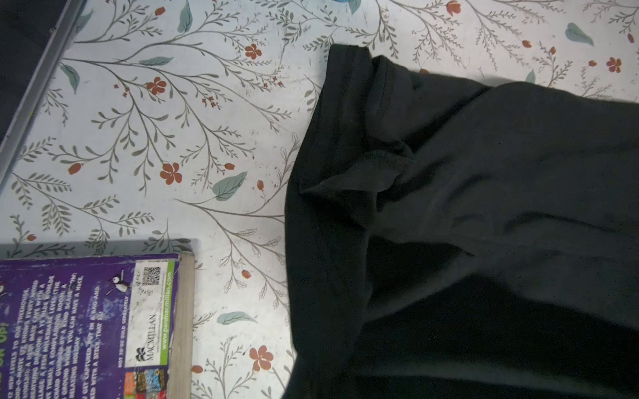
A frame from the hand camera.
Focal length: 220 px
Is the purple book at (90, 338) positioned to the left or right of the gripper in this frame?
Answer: left
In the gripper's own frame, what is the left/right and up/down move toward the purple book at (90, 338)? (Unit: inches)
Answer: left 6.2 inches and down 2.4 inches
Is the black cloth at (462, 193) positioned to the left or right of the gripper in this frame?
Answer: right
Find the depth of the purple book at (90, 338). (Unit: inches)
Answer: 6.1 inches
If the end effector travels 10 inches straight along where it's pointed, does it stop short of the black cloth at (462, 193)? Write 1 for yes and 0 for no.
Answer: 0
